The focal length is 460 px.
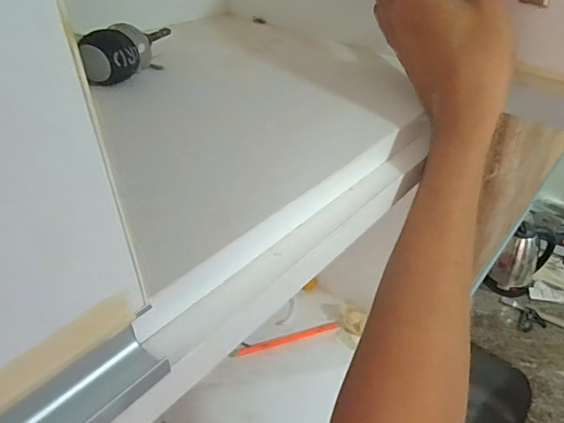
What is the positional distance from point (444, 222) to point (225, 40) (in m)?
0.305

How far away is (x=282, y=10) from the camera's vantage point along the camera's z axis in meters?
0.501

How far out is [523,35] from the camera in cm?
31.7

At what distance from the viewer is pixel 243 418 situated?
530 millimetres

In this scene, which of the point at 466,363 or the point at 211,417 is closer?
the point at 466,363

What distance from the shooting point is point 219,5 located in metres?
0.534

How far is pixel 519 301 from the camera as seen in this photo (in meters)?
1.481

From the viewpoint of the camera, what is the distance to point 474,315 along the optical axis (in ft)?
4.850

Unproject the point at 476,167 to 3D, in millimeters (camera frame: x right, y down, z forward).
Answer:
(120, -27, 266)

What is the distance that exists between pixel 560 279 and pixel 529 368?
415 millimetres

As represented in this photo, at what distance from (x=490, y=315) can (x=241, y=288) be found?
149.3cm

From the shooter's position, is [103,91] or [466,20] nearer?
[466,20]

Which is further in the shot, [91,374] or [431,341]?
[431,341]

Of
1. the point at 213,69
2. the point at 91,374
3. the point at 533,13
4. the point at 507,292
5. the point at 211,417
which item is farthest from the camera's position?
the point at 507,292

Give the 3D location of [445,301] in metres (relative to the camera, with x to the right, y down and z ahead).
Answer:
(0.096, 0.053, 0.261)

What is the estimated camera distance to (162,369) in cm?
17.5

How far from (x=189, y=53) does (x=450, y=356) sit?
1.097 feet

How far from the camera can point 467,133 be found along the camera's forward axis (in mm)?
262

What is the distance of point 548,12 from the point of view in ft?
0.990

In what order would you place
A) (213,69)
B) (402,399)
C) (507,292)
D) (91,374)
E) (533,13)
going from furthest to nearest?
(507,292), (213,69), (533,13), (402,399), (91,374)

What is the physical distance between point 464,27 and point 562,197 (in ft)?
6.229

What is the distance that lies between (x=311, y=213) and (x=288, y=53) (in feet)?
0.760

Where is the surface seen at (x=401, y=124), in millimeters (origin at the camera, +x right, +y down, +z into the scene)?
(82, -60, 303)
